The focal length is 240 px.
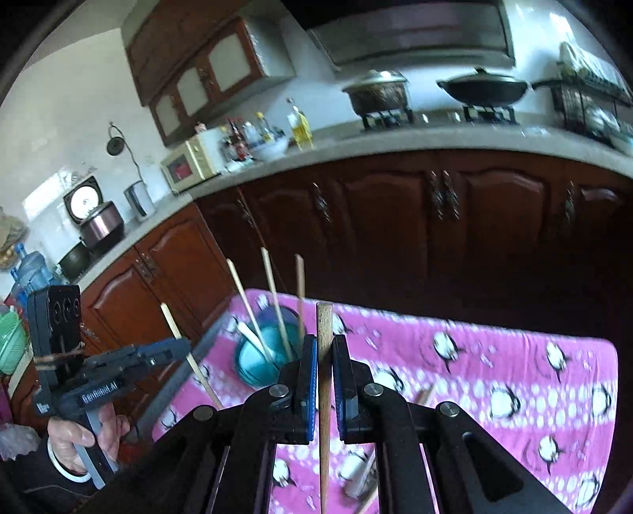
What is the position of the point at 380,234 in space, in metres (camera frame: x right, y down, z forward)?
(0.213, -0.162, 0.817)

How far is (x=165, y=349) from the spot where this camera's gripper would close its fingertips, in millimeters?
146

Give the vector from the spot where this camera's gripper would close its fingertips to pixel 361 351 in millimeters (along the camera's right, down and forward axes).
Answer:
(72, 83, 272)

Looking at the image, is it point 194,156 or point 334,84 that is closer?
point 334,84

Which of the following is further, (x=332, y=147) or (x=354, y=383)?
(x=332, y=147)

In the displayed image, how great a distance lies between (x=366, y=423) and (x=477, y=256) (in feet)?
2.63

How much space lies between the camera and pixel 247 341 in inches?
14.44

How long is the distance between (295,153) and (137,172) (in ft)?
4.31

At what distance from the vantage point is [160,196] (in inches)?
56.02

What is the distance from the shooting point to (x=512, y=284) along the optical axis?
2.162 feet

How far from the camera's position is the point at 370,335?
398 millimetres

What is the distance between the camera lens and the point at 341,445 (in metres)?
0.30

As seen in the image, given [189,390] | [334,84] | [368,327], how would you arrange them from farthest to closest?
[334,84] → [189,390] → [368,327]

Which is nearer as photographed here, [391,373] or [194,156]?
[391,373]

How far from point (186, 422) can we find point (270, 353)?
1.066ft

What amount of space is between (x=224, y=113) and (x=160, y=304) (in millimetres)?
1280

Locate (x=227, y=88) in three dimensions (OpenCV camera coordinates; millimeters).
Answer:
(-469, -992, 898)

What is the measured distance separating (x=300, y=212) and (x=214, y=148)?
79.4 centimetres

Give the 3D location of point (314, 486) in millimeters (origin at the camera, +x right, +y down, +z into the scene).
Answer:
(-6, 288, 252)

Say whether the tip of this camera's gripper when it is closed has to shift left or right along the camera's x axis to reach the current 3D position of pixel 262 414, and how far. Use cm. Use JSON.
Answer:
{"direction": "left", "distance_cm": 1.9}

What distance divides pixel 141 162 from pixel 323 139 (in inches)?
52.71

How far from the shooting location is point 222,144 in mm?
1162

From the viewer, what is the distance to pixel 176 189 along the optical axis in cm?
141.0

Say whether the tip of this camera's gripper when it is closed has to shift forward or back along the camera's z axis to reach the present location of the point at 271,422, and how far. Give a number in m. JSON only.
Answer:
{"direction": "back", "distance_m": 0.063}

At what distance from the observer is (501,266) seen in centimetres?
64.8

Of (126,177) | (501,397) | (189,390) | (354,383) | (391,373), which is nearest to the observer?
(354,383)

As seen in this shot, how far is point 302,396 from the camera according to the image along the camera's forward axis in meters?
0.08
